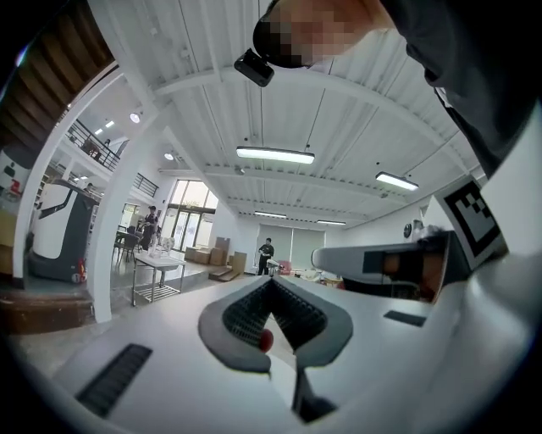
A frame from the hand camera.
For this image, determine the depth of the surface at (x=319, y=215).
About 14.2 ft
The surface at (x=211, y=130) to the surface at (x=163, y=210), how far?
About 18.7 ft
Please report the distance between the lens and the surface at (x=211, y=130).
About 5.6 ft
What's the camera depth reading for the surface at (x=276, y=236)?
About 17.4 ft
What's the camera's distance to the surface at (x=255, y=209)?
About 15.3 ft
